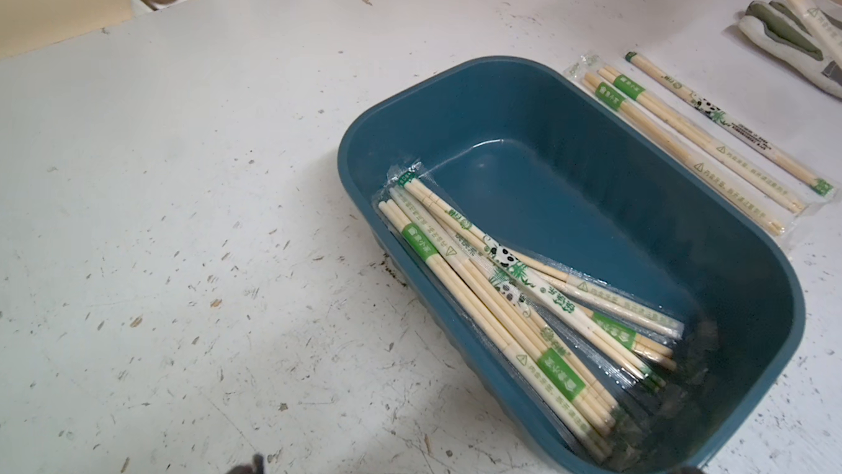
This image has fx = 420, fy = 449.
The range from the camera to the dark teal plastic tray at (528, 153) is 33.0 centimeters.
Based on the photo, the length of the dark teal plastic tray at (528, 153) is estimated at 24.7 centimeters.
